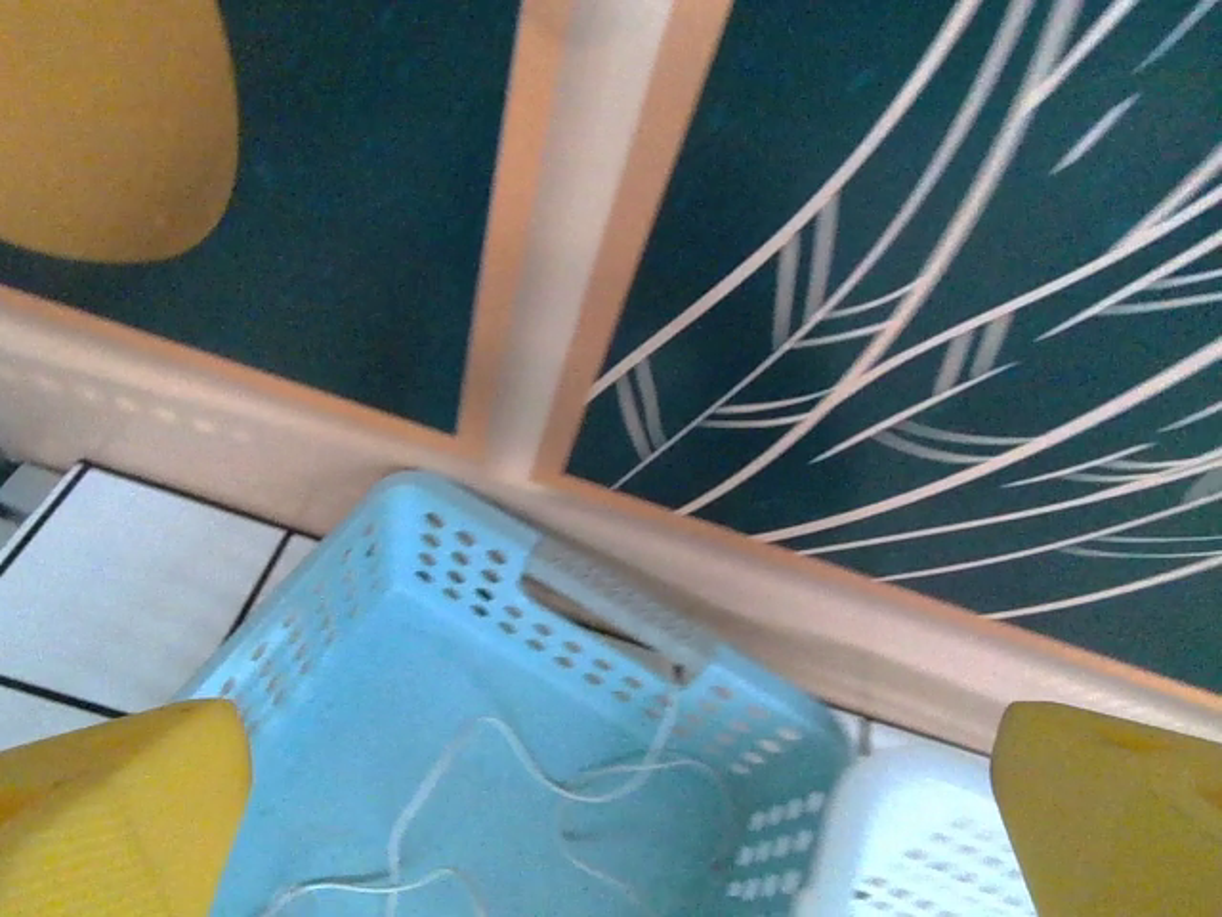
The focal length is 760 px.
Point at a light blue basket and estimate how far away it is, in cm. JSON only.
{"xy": [413, 629], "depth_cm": 34.3}
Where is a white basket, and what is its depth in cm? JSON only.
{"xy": [913, 845], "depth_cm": 27.9}
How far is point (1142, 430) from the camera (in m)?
0.206
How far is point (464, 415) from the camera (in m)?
0.268
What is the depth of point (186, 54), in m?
0.183
